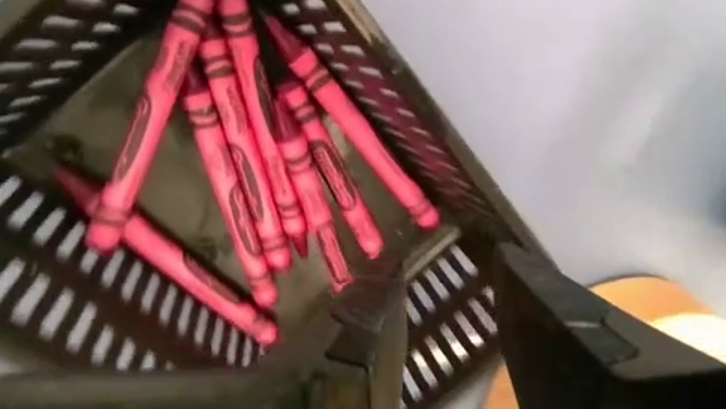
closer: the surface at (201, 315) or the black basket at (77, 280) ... the black basket at (77, 280)
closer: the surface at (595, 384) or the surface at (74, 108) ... the surface at (595, 384)
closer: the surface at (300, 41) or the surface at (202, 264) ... the surface at (300, 41)
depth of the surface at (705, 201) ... 22cm
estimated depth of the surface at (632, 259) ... 23cm
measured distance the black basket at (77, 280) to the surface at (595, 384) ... 13cm
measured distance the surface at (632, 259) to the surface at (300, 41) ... 19cm
